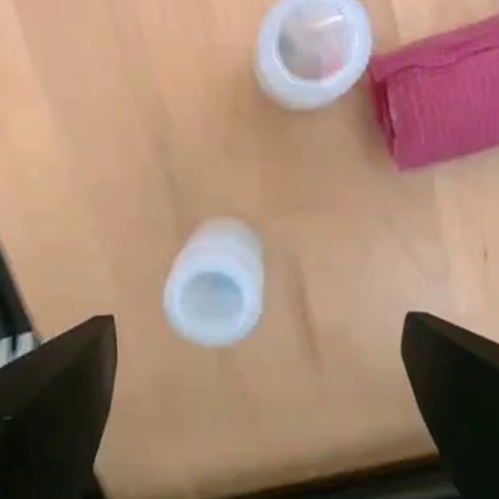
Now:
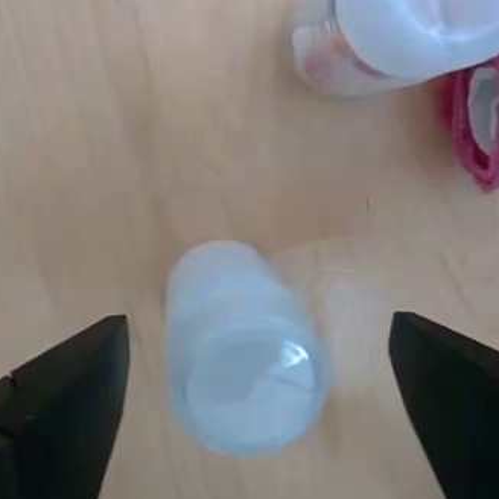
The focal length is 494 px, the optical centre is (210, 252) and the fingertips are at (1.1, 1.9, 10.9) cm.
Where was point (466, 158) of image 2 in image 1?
[392, 150]
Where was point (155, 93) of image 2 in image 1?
[169, 115]
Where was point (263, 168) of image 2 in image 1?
[249, 163]
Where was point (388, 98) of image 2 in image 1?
[338, 109]
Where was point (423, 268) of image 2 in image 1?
[377, 232]
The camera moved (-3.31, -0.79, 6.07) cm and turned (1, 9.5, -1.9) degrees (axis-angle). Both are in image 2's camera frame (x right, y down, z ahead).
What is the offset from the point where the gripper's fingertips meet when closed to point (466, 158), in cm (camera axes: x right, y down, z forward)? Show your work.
Match in image 1: (392, 150)
Lens distortion: small
With the camera's turn undone = (392, 150) rotated by (-1, -9.5, 1.9) degrees = (306, 168)
Shift in x = 306 - 466 = -160 px
Pixels from centre = 306 - 210 = 96 px
Depth = (focal length * move right - pixels from centre * move ahead) / shift = (494 * (-3.31) - 96 * 6.07) / (-160) = (-1635.14 - 582.72) / (-160) = -2217.86 / (-160) = 13.9 cm
Right of the camera = (x - centre x) * depth / focal length = (466 - 210) * 13.9 / 494 = 7.2 cm
Down from the camera = (y - centre y) * depth / focal length = (158 - 252) * 13.9 / 494 = -2.6 cm
From the fingertips = (right, down, depth) - fingertips = (7.2, -2.6, 13.9) - (1.1, 1.9, 10.9) = (6.1, -4.5, 3.0) cm
If I closed now, would that point be between the fingertips? no
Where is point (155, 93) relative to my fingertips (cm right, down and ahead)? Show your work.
Match in image 1: (169, 115)
Lens distortion: small
With the camera's turn undone = (169, 115) rotated by (-1, -9.5, 1.9) degrees = (90, 118)
Shift in x = 90 - 155 = -65 px
Pixels from centre = 90 - 210 = -120 px
Depth = (focal length * move right - pixels from centre * move ahead) / shift = (494 * (-3.31) - (-120) * 6.07) / (-65) = (-1635.14 - (-728.4)) / (-65) = -906.74 / (-65) = 13.9 cm
Right of the camera = (x - centre x) * depth / focal length = (155 - 210) * 13.9 / 494 = -1.5 cm
Down from the camera = (y - centre y) * depth / focal length = (93 - 252) * 13.9 / 494 = -4.5 cm
From the fingertips = (right, down, depth) - fingertips = (-1.5, -4.5, 13.9) - (1.1, 1.9, 10.9) = (-2.6, -6.4, 3.0) cm
If I closed now, would that point be between the fingertips? no
